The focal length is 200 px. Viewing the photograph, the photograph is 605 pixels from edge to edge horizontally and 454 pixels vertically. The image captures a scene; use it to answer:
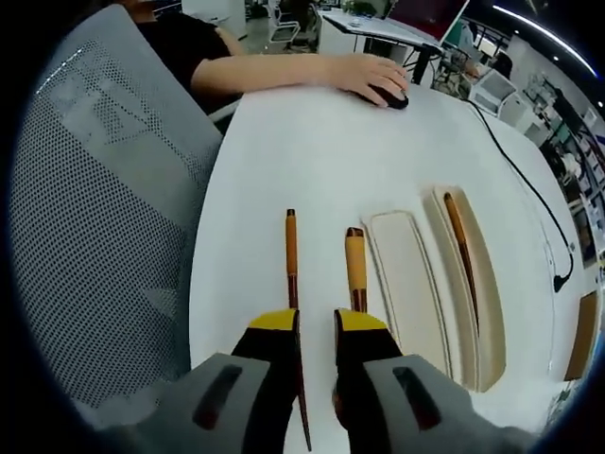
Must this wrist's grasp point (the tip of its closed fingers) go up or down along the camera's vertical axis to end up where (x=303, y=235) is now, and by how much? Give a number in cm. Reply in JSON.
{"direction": "up", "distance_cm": 4.2}

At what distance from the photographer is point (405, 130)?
26.0 centimetres

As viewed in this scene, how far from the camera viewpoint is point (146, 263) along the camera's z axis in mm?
138

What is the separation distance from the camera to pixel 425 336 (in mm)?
136

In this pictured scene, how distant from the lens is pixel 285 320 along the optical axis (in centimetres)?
9.0

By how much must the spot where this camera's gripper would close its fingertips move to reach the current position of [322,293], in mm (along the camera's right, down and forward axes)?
(-3, 3, 27)

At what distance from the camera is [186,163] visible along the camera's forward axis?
0.193 metres

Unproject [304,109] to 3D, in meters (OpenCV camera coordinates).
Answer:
(-0.012, -0.168, 0.267)

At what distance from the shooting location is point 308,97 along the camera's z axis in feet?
0.936

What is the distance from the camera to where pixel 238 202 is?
189mm

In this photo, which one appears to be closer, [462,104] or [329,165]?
[329,165]

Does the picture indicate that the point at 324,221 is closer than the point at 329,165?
Yes

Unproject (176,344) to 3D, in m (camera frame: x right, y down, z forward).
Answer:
(-0.143, 0.130, 0.142)

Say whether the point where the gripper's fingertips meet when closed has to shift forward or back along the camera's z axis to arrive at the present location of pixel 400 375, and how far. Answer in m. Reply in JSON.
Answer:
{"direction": "back", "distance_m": 0.077}

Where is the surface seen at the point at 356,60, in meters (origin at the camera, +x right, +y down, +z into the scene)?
(0.077, -0.283, 0.261)

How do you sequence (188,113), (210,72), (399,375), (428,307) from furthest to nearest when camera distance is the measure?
(210,72)
(188,113)
(428,307)
(399,375)

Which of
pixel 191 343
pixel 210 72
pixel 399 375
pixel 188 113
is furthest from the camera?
pixel 210 72

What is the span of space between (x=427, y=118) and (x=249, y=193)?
33.3cm

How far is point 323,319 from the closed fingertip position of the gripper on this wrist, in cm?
2.9

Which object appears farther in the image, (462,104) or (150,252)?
(462,104)

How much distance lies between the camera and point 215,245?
0.168 m

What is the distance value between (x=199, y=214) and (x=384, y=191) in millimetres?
214

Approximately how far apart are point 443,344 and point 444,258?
87 mm

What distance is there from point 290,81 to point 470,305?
0.415 meters

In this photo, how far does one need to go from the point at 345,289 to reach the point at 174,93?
274 millimetres

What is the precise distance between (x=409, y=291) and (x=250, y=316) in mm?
138

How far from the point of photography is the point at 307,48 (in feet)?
6.921
